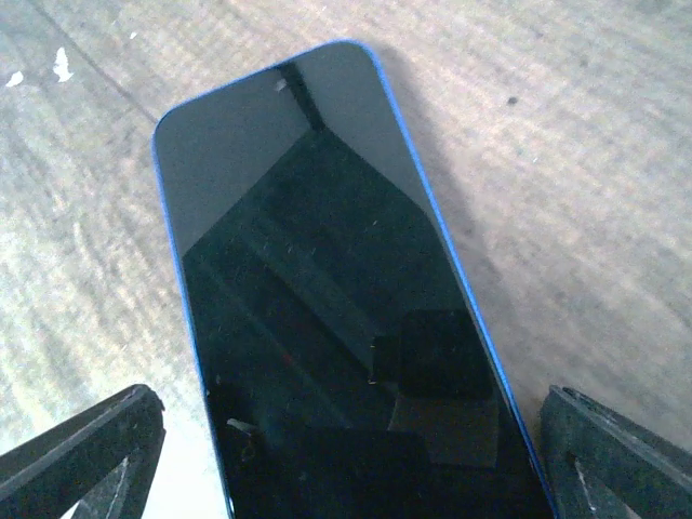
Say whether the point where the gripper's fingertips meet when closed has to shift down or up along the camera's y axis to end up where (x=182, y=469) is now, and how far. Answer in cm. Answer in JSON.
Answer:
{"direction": "down", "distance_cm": 2.1}

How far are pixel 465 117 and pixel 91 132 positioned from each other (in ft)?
0.406

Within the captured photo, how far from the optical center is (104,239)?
13.2 centimetres

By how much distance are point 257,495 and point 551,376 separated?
0.074m

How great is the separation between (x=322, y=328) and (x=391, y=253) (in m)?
0.025

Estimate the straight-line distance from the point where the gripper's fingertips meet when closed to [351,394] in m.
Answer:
0.004

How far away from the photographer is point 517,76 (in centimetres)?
12.1

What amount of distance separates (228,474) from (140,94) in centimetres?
12.4

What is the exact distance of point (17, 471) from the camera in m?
0.058

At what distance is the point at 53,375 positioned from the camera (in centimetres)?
12.3

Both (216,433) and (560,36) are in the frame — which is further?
(560,36)

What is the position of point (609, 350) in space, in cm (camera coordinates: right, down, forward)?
(6.3, 2.2, 10.0)

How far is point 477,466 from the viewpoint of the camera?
3.50 inches

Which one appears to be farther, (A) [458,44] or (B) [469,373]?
(A) [458,44]

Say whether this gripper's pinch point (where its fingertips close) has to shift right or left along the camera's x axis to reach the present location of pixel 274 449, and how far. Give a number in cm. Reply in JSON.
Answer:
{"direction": "left", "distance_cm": 1.8}

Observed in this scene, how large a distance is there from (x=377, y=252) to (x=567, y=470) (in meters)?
0.061

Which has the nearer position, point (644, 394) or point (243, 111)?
point (644, 394)

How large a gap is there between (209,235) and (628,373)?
110mm

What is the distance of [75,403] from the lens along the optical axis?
0.120 meters

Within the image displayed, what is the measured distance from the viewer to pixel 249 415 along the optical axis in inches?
3.93

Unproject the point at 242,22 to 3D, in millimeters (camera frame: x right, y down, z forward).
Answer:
(-35, -81, 144)

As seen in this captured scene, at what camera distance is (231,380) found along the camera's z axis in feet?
0.338

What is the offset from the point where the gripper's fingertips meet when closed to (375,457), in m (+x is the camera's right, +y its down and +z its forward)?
(0.006, 0.010, -0.002)

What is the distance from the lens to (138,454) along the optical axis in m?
0.085

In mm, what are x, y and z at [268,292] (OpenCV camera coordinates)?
(-19, 8, 108)
